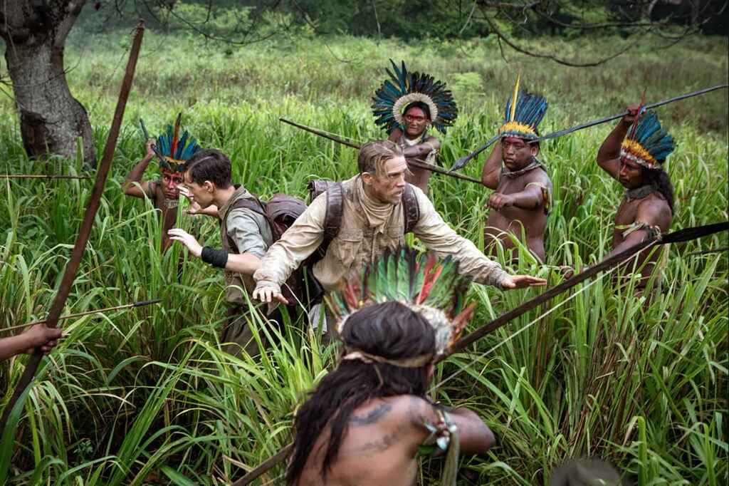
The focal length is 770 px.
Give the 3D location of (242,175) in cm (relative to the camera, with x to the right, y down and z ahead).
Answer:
(-95, -52, 598)

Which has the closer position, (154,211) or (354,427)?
(354,427)

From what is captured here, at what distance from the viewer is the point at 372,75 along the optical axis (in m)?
14.7

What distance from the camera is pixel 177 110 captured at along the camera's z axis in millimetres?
9055

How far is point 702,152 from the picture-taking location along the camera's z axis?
26.8 ft

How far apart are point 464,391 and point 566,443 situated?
1.71 feet

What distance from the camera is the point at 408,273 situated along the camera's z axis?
226cm

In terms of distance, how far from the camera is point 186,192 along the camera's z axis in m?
3.64

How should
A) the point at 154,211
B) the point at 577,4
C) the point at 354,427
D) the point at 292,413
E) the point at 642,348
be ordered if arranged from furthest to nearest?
1. the point at 577,4
2. the point at 154,211
3. the point at 642,348
4. the point at 292,413
5. the point at 354,427

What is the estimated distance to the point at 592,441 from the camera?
3055 millimetres

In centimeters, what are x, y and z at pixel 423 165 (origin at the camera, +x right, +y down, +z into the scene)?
(40, -52, 522)

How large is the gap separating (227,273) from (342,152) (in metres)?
3.05

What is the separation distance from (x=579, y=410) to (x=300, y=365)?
1164mm

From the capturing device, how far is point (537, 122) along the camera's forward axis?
4652mm

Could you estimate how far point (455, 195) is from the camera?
602 cm

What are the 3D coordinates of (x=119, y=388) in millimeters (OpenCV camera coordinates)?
(-1091, 648, 3428)

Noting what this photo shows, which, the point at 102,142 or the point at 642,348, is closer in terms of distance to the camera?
the point at 642,348

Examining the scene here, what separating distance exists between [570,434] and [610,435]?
0.16 meters

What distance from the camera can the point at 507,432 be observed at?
302 cm

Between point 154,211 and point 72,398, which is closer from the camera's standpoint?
point 72,398

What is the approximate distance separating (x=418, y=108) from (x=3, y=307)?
3.40 metres

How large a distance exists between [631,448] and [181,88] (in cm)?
1227

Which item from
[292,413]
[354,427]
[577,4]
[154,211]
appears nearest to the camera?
[354,427]
